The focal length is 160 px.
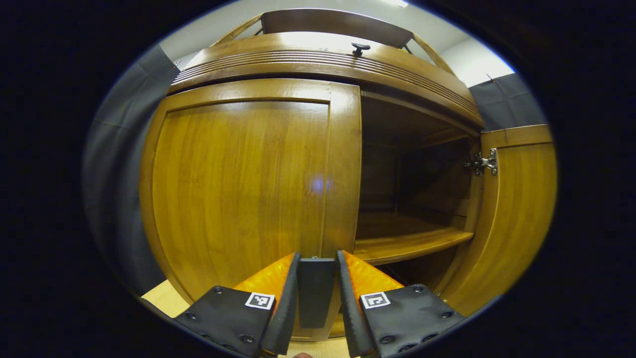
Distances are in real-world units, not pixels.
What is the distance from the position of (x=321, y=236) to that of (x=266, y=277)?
0.075 m

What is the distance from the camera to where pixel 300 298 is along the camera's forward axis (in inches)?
4.43

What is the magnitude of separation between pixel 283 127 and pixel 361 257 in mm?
193

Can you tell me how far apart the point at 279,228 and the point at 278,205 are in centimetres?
2.6

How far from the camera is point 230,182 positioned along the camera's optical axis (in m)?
0.137

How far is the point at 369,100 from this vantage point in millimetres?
167

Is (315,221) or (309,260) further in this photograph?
(315,221)

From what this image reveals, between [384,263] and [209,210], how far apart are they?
0.220 metres

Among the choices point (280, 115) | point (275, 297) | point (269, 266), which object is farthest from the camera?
point (280, 115)

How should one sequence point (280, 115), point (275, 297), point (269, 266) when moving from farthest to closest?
point (280, 115)
point (269, 266)
point (275, 297)

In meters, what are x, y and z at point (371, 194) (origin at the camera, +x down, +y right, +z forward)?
(0.051, 0.181, 0.506)

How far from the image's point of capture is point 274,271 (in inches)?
4.02

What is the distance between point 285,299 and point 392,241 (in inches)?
8.40

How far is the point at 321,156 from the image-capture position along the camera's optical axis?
0.151 meters

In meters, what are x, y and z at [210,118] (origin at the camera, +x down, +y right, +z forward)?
(-0.076, -0.115, 0.130)

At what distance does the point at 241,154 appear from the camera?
0.453 feet

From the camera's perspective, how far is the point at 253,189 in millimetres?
140

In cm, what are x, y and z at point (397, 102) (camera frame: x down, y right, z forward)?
(-11.5, 10.3, 16.2)

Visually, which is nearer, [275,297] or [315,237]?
[275,297]

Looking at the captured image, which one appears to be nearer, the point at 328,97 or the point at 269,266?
the point at 269,266

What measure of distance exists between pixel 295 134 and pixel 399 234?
26.5 cm

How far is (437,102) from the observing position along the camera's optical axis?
155mm

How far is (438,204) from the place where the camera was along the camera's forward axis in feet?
1.007
